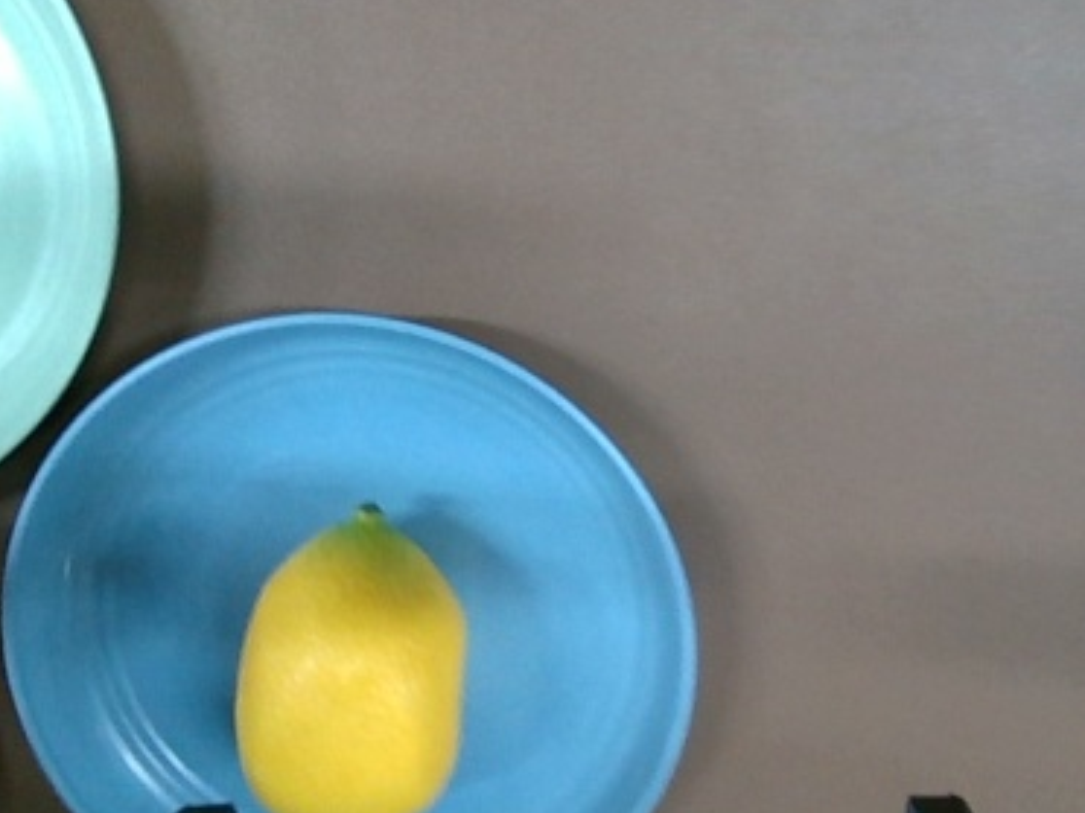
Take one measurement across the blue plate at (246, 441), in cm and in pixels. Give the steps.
True size ~ 19.7 cm
Edge pixels: (49, 455), (651, 806)
Size in the image = sqrt((651 - 49)**2 + (806 - 455)**2) = 697 px
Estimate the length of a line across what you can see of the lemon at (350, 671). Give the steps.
True size ~ 5.7 cm
Edge pixels: (241, 663), (462, 680)
Size in the image = sqrt((462 - 241)**2 + (680 - 663)**2) = 222 px
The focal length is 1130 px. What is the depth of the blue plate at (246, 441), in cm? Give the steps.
Distance = focal length * true size / size in the image = 1130 * 19.7 / 697 = 31.9 cm
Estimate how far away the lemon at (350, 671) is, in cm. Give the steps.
Distance = focal length * true size / size in the image = 1130 * 5.7 / 222 = 29.0 cm
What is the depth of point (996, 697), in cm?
35.3
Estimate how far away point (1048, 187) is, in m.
0.32
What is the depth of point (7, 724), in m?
0.35
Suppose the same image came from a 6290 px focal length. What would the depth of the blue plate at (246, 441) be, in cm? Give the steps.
Distance = focal length * true size / size in the image = 6290 * 19.7 / 697 = 177.8 cm
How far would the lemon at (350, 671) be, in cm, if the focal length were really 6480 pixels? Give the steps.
Distance = focal length * true size / size in the image = 6480 * 5.7 / 222 = 166.4 cm
